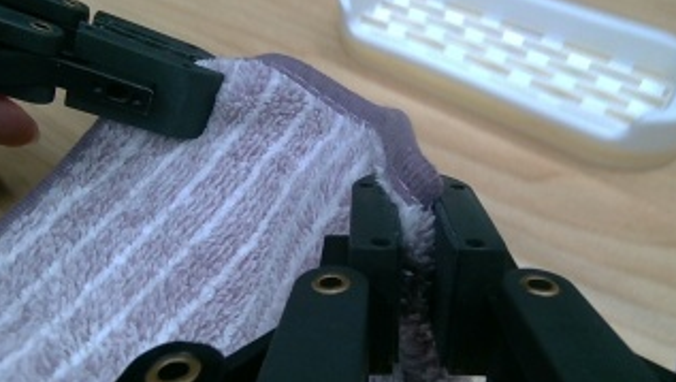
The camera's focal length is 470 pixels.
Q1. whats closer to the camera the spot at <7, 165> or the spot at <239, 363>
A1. spot at <239, 363>

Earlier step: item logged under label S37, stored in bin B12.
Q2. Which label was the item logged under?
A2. S37

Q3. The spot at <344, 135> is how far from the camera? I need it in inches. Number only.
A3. 5.0

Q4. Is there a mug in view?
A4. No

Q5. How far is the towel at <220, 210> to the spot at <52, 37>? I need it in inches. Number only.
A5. 2.5

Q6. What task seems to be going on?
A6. Handling or folding a towel

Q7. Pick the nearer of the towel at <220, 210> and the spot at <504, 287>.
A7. spot at <504, 287>

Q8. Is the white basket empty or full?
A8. The white basket looks empty.

